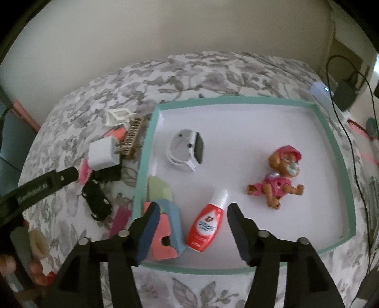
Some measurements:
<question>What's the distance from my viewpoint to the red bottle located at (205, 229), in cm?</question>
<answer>approximately 14.0 cm</answer>
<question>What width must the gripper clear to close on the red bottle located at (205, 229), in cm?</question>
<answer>approximately 2.7 cm</answer>
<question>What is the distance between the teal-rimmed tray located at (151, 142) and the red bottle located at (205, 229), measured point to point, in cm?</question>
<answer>approximately 13.9 cm</answer>
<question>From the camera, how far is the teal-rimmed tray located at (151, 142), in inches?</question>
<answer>approximately 8.1 in</answer>
